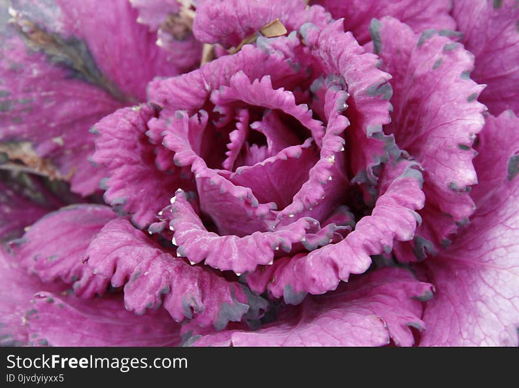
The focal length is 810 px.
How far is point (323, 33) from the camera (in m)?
0.29
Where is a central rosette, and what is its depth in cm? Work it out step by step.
Position in the image: (268, 165)
Edge pixels: (95, 160), (419, 168)
Size in pixels = √((419 - 95)² + (168 - 160)²) = 324 px
Actual size ≈ 11.5 cm
Distance from the camera = focal length · actual size / size in pixels = 810 · 11.5 / 324 = 28.8 cm
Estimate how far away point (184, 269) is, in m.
0.28
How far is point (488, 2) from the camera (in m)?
0.31
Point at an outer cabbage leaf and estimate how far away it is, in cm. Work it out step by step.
Position in the image: (344, 316)
Edge pixels: (194, 344), (431, 296)
Size in pixels = √((431 - 194)² + (344 - 296)²) = 242 px
Actual size ≈ 8.3 cm
Distance from the camera = focal length · actual size / size in pixels = 810 · 8.3 / 242 = 27.8 cm
